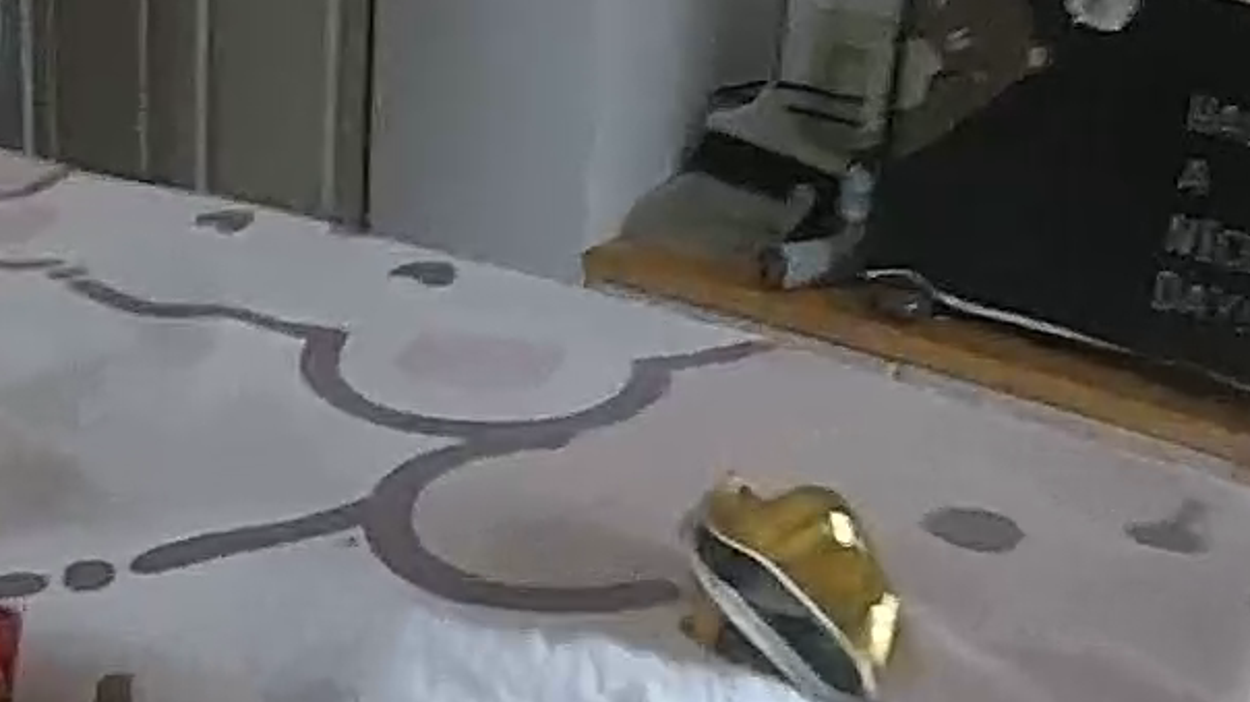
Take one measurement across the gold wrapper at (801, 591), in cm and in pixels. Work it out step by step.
Actual size ≈ 4.2 cm
Edge pixels: (696, 589), (893, 594)
Size in pixels = √((893 - 696)² + (594 - 589)²) = 197 px
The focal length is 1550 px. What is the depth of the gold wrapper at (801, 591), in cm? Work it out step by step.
Depth = focal length · actual size / size in pixels = 1550 · 4.2 / 197 = 33.0 cm
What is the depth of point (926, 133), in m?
2.052
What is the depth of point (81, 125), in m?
2.803
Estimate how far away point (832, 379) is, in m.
0.482
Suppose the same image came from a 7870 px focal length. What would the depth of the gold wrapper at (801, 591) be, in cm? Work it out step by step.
Depth = focal length · actual size / size in pixels = 7870 · 4.2 / 197 = 167.8 cm
